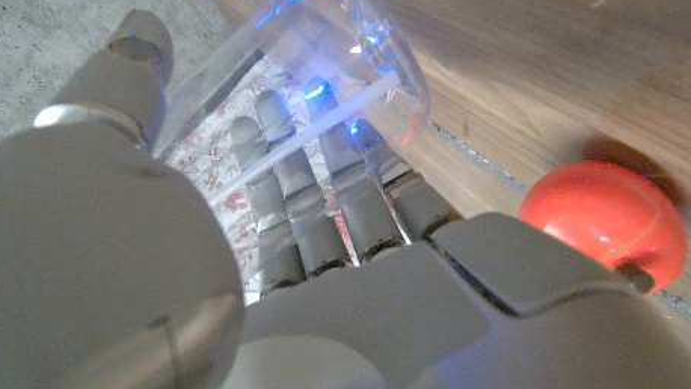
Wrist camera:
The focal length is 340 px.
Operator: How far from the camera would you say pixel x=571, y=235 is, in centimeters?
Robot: 14.8 centimeters
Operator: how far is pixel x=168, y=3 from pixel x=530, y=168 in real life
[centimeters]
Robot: 84.5 centimeters
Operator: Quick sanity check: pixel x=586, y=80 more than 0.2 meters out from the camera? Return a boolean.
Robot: false
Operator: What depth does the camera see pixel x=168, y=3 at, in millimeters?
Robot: 751 millimeters
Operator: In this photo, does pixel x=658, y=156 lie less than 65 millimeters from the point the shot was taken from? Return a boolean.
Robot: false
